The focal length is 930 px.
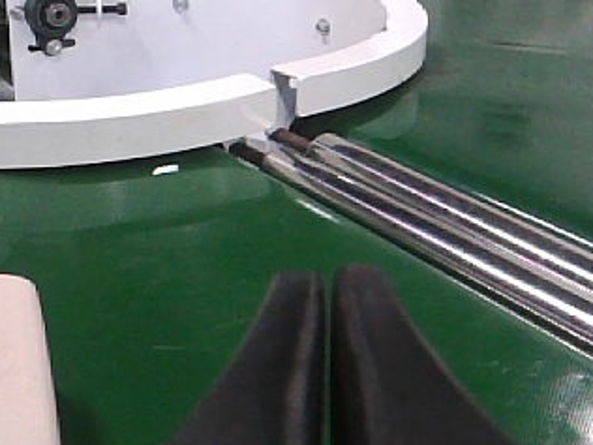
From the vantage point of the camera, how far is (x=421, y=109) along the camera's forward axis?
748 mm

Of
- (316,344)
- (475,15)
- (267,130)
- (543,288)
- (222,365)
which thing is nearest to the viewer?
(316,344)

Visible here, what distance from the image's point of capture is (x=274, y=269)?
50.7 cm

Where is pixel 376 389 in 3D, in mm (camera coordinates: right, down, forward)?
(8, 16, 93)

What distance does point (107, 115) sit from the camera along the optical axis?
23.80 inches

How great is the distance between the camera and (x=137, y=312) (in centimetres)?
46.7

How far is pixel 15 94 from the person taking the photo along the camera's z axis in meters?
1.098

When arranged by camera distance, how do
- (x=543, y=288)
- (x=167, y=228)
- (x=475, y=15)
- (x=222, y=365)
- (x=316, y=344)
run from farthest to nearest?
1. (x=475, y=15)
2. (x=167, y=228)
3. (x=543, y=288)
4. (x=222, y=365)
5. (x=316, y=344)

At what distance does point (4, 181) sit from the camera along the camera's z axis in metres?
0.592

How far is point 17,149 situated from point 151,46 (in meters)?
0.565

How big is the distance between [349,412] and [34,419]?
23.3 centimetres

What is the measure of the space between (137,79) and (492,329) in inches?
30.76

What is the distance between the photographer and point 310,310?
0.112 meters

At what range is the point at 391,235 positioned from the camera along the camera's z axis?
55.0cm

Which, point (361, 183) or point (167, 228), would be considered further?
point (361, 183)

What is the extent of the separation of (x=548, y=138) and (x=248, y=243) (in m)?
0.284

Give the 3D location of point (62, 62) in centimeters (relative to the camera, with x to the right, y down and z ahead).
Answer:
(-28.1, -19.2, 110.7)

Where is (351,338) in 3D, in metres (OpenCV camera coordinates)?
(0.006, 0.013, 0.104)

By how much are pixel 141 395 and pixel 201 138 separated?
25.9 cm

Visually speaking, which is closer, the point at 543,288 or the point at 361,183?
the point at 543,288

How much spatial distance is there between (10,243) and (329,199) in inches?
7.58

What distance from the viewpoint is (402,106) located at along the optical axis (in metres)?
0.761
